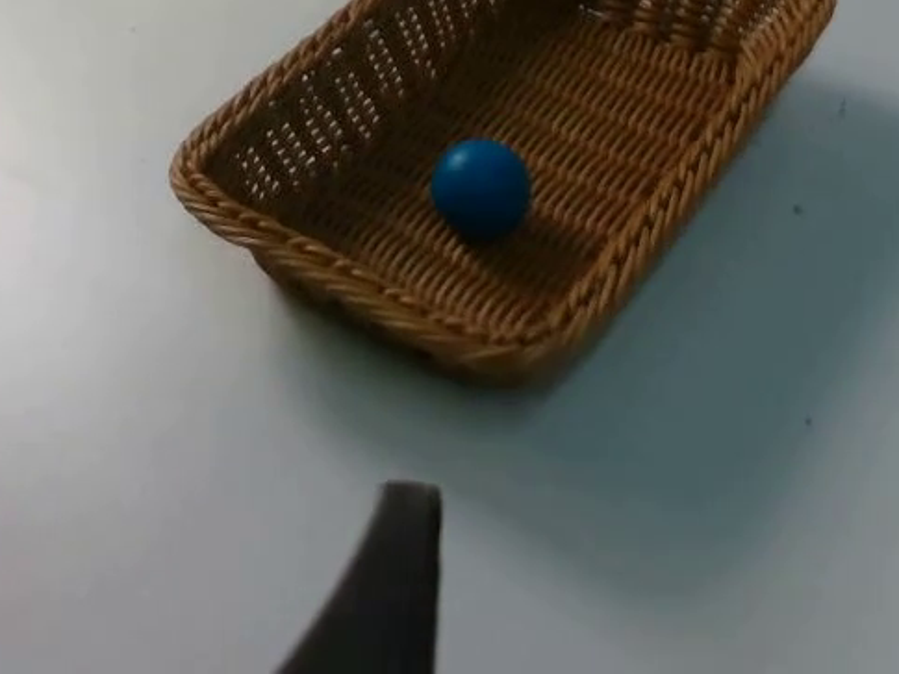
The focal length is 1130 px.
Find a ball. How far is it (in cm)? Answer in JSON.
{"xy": [481, 187], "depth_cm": 48.0}
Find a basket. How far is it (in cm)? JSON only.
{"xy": [362, 286], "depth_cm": 42.3}
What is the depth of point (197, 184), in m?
0.456
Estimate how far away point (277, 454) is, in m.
0.441
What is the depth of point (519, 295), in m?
0.485
